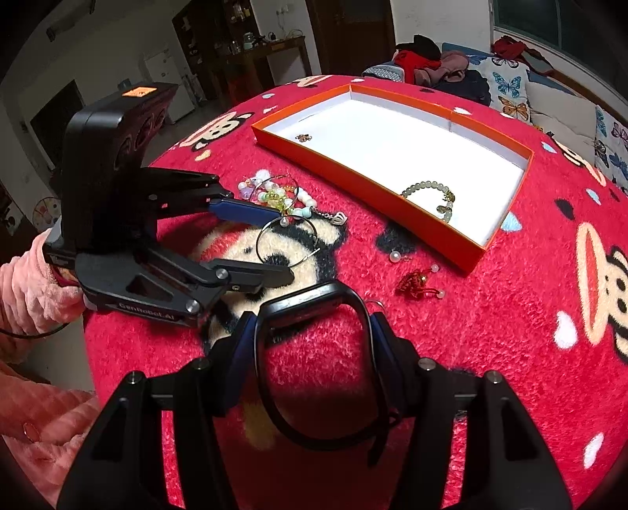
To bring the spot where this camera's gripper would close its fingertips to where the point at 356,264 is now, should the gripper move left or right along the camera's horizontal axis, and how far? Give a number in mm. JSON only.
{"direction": "right", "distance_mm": 28}

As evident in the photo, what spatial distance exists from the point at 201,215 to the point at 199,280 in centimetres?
13.7

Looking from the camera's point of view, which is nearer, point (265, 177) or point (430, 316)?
point (430, 316)

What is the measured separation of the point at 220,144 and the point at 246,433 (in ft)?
1.247

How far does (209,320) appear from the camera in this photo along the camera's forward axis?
159 mm

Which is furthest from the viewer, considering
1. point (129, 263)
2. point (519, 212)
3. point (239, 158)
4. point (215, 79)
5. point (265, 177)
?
point (215, 79)

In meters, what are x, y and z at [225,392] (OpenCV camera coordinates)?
(-0.030, 0.047, 0.068)

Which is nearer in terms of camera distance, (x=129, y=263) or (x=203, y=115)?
(x=129, y=263)

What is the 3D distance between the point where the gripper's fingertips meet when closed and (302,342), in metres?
0.021

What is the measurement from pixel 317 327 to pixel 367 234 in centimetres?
7.9

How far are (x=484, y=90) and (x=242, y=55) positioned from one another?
6.338ft

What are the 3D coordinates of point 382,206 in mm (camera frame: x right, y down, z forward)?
(52, -38, 176)

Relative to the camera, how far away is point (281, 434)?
107 millimetres

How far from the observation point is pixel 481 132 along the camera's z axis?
20.9 cm

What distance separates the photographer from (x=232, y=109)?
0.456 metres

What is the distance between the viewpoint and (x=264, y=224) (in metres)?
0.200

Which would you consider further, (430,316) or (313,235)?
(313,235)

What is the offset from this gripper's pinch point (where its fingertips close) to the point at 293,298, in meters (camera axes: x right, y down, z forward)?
(-0.012, -0.015, -0.009)

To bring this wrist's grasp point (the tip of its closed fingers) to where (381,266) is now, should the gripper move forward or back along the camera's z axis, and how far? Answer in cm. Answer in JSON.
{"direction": "forward", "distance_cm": 3.2}

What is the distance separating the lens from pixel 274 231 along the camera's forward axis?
19.8 cm

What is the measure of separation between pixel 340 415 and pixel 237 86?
9.820 ft

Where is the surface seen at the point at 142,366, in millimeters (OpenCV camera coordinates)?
(-140, 90, 143)

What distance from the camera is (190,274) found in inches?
4.79

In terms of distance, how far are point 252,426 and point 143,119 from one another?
0.179 metres

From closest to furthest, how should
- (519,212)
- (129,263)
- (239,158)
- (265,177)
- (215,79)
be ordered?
(129,263) < (519,212) < (265,177) < (239,158) < (215,79)

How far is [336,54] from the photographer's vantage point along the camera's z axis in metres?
1.802

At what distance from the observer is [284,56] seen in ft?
6.686
